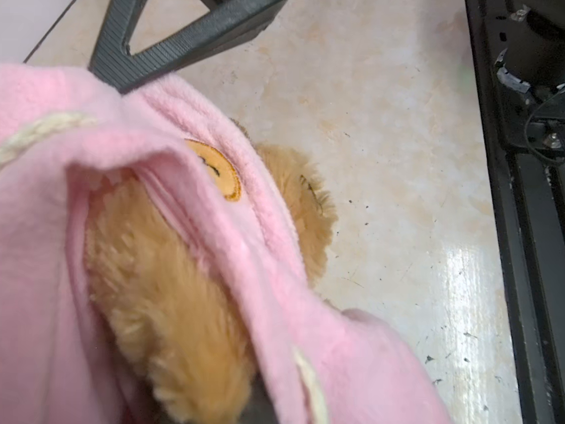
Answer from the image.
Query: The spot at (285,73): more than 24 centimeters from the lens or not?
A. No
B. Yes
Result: B
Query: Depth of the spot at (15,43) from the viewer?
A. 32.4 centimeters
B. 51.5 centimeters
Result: B
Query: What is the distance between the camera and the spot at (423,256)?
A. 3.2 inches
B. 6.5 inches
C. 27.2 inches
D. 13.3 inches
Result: D
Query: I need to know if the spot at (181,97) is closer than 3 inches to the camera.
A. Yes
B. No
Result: B
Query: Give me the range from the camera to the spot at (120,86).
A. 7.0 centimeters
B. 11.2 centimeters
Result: B
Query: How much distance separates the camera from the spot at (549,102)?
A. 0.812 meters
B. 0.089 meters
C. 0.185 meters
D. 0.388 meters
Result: D
